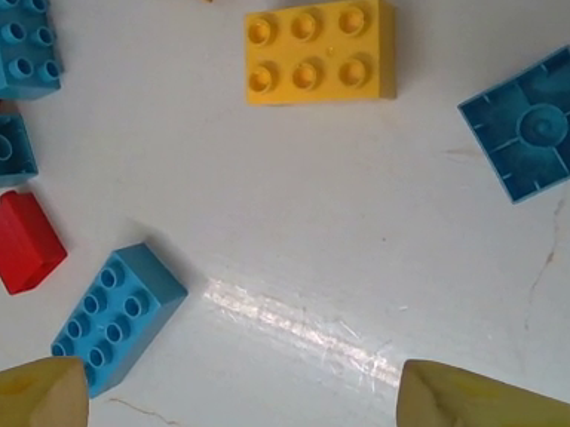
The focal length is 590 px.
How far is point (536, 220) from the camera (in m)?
0.18
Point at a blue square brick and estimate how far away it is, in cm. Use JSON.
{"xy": [542, 125], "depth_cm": 16.3}
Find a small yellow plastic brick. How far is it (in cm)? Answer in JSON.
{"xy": [331, 51], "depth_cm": 18.7}
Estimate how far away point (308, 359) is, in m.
0.22
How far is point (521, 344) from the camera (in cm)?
18.3
